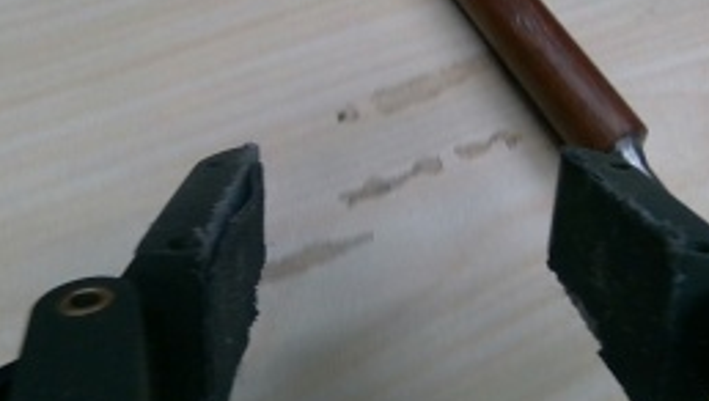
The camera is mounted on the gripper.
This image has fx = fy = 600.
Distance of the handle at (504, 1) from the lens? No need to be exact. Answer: Around 0.16m.
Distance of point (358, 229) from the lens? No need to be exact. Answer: Around 0.16m.
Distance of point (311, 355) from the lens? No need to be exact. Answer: Around 0.14m.
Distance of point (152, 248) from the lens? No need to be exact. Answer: Around 0.07m.
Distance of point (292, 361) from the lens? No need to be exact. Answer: Around 0.14m.
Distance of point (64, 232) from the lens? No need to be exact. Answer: Around 0.16m.
